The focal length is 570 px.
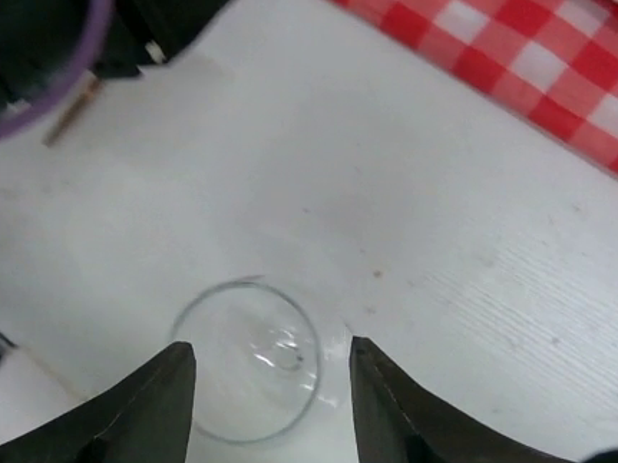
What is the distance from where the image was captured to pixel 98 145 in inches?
17.97

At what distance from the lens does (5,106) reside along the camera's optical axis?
10.45 inches

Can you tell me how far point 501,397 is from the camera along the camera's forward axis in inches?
15.12

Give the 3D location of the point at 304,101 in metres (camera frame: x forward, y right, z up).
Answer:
(0.445, -0.004, 0.099)

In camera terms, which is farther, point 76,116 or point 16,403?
point 76,116

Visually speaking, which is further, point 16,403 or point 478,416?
point 16,403

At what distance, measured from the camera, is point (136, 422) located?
0.301 feet

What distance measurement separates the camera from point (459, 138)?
42.6 cm

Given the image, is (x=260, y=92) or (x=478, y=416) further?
(x=260, y=92)

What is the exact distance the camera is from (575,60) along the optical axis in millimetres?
410

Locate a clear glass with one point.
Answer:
[248, 383]

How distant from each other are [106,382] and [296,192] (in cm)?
20.2

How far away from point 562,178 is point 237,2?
28.6cm

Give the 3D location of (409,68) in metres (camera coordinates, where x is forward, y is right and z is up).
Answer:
(0.442, 0.075, 0.123)

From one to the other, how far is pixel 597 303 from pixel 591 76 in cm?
15.7

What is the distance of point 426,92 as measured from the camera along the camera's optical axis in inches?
17.17

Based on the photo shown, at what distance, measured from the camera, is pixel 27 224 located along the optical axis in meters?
0.449

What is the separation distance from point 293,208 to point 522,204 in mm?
165
